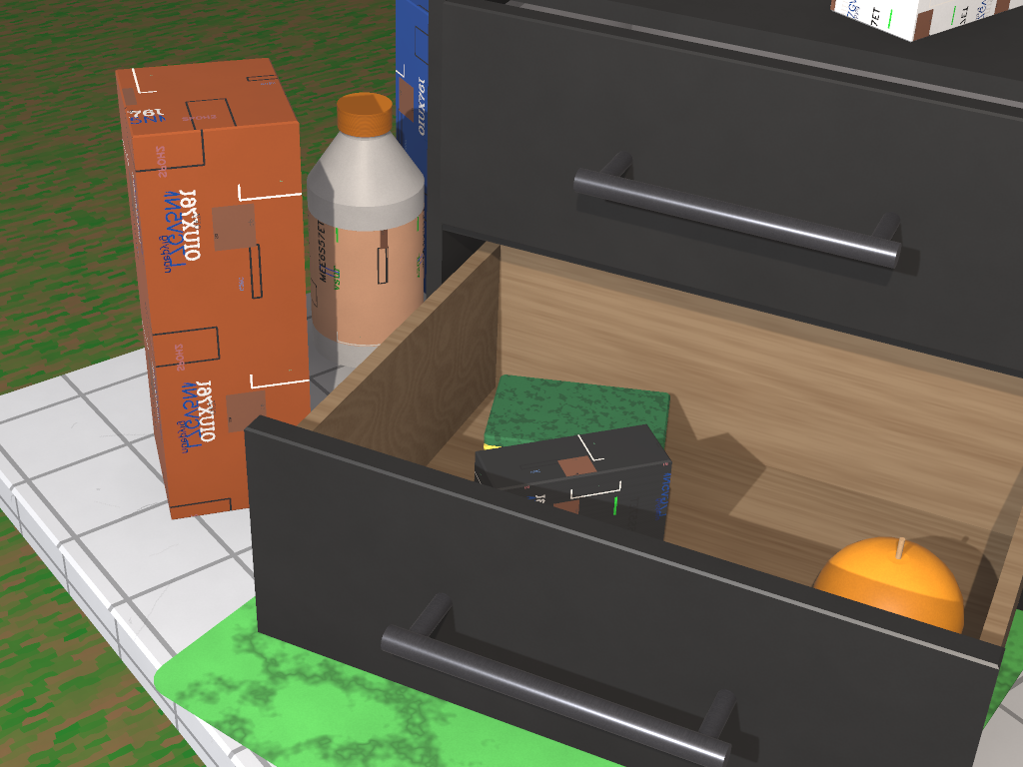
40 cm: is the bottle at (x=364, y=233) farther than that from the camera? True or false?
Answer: true
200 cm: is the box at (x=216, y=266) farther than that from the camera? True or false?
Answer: false
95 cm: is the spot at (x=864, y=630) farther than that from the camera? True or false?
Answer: false
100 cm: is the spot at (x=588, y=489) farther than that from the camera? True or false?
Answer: false
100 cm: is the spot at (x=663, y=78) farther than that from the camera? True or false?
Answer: false
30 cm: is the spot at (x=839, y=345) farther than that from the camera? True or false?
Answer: true
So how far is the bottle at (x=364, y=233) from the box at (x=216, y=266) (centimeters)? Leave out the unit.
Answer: 15.6
